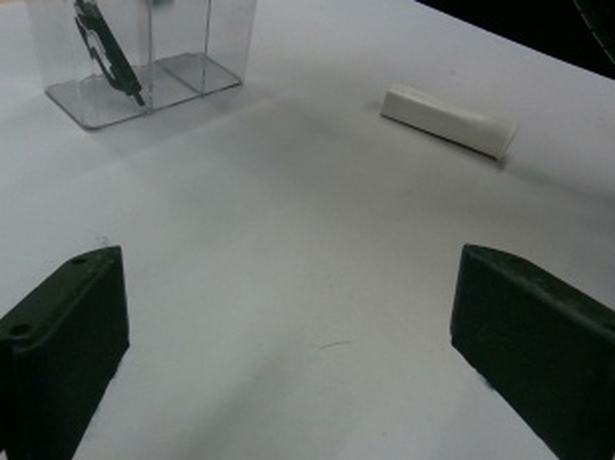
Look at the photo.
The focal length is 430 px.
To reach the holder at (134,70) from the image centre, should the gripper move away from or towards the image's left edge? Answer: towards
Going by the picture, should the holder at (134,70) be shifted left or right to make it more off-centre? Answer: left
